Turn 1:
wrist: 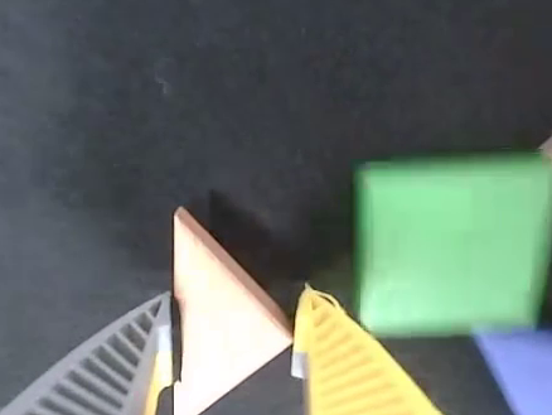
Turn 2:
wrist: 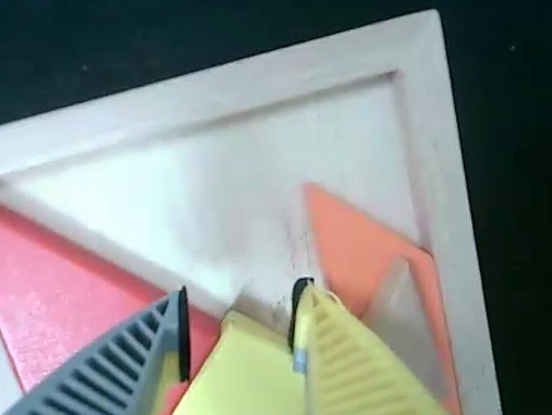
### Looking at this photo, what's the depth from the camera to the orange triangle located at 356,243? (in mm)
140 mm

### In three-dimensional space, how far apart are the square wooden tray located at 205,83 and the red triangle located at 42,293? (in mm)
60 mm

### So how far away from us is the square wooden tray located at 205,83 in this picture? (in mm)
122 mm

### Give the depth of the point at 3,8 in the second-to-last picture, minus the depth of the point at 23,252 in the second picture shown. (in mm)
-30 mm

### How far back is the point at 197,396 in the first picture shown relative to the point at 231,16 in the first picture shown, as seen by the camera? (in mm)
22 mm

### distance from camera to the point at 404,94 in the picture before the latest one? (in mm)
105 mm

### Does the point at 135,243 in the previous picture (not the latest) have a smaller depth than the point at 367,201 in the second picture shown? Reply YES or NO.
YES

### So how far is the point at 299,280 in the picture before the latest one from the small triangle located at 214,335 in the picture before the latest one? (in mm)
21 mm

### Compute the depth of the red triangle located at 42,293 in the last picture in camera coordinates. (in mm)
126 mm

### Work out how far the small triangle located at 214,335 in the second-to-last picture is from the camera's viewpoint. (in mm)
114 mm

